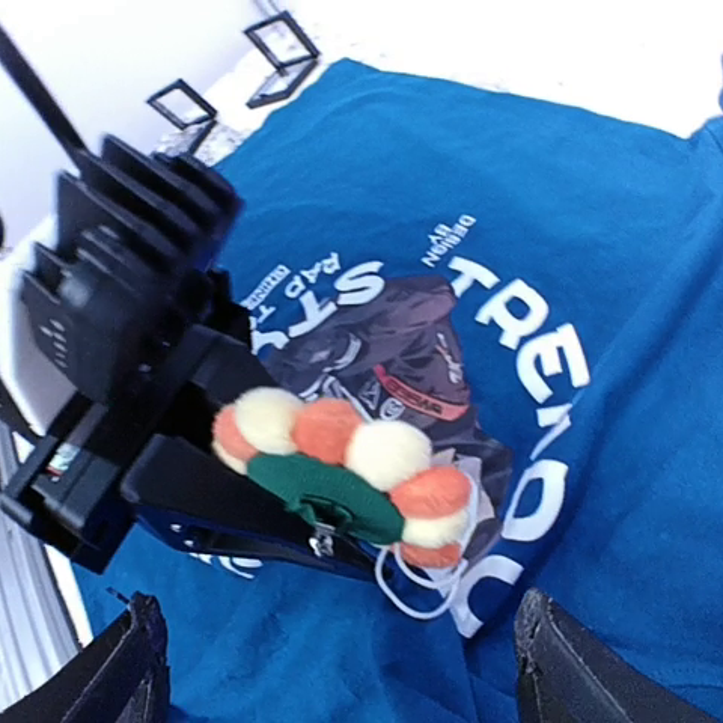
Q: Is the clothing at [624, 264] less than 8 cm from the gripper's fingertips?
A: No
